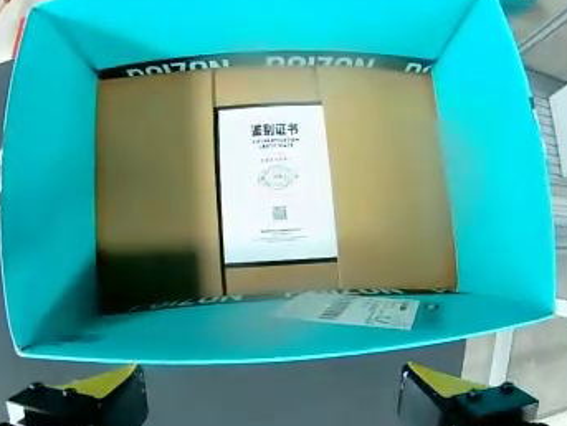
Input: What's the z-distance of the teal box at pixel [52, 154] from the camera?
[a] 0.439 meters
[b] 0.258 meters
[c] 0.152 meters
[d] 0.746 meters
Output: [b]
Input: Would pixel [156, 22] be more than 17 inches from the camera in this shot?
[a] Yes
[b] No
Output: [b]
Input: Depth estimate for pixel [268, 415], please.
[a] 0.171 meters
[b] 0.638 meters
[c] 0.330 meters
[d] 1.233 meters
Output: [c]
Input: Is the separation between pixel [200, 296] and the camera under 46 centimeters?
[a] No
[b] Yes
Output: [b]
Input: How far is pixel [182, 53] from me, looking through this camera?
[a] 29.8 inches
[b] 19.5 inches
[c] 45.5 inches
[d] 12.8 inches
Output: [d]
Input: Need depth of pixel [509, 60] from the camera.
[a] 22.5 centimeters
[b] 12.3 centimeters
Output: [a]
